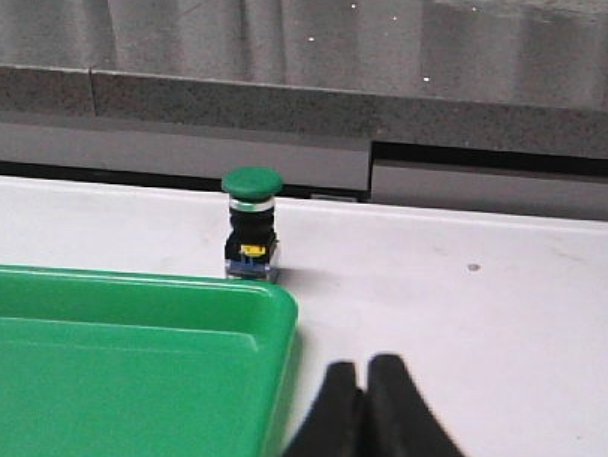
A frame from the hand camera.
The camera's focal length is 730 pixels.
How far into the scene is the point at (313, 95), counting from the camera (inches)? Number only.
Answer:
22.4
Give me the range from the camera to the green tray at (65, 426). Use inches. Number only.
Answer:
15.0
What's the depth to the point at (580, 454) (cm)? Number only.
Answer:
35.7
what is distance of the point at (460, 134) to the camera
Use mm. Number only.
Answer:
559
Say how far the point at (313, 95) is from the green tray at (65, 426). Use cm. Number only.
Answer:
30.2
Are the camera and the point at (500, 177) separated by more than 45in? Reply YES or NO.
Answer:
NO
